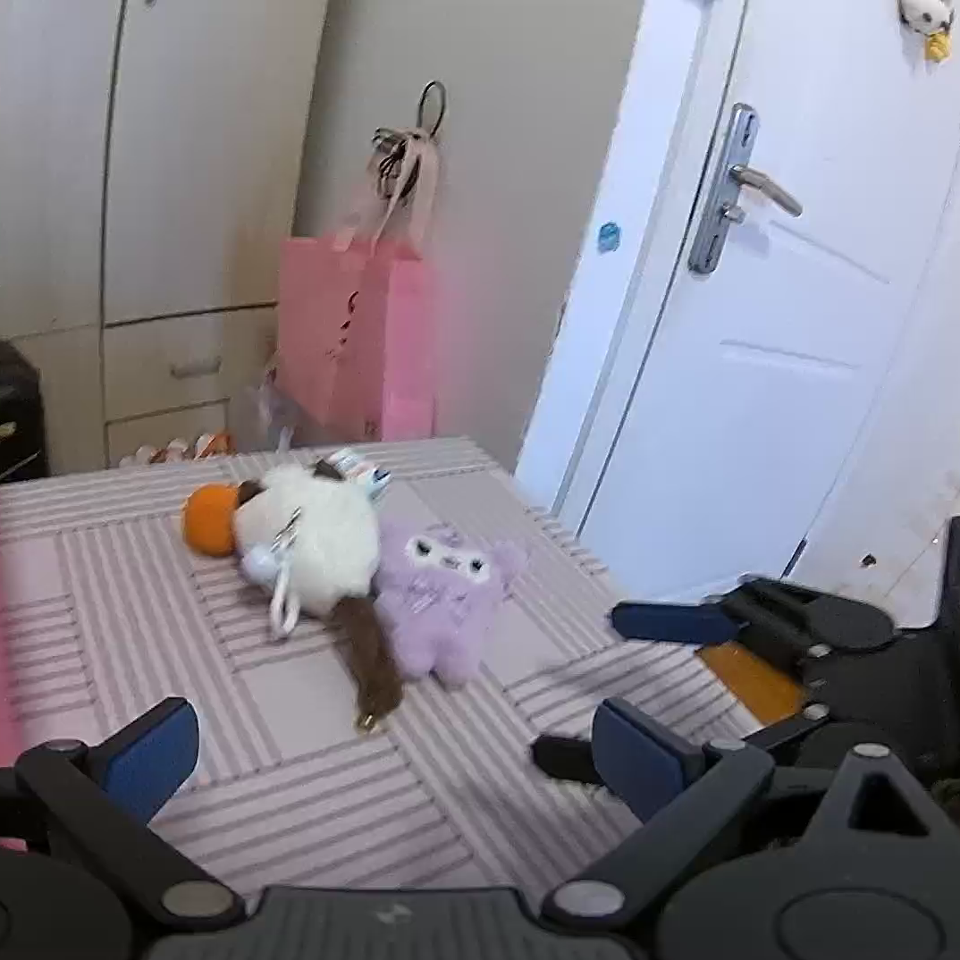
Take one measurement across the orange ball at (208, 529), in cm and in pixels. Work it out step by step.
Real span: about 4.1 cm
Edges: (207, 555), (211, 485)
Span in pixels = sqrt((211 - 207)^2 + (555 - 485)^2) = 70 px
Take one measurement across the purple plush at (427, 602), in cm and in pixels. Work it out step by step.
Real span: about 6.5 cm
Edges: (376, 595), (495, 612)
Span in pixels = sqrt((495 - 376)^2 + (612 - 595)^2) = 120 px
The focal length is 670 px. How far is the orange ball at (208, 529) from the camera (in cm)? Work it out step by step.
Distance from the camera = focal length * real span / span in pixels = 670 * 4.1 / 70 = 39.2 cm
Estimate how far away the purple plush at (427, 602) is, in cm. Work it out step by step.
Distance from the camera = focal length * real span / span in pixels = 670 * 6.5 / 120 = 36.3 cm
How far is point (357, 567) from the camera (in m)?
0.338
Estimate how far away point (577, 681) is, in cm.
36.3
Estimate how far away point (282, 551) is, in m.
0.325
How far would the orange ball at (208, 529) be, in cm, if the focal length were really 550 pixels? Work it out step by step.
Distance from the camera = focal length * real span / span in pixels = 550 * 4.1 / 70 = 32.2 cm
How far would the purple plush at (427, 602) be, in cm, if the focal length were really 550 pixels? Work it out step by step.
Distance from the camera = focal length * real span / span in pixels = 550 * 6.5 / 120 = 29.8 cm
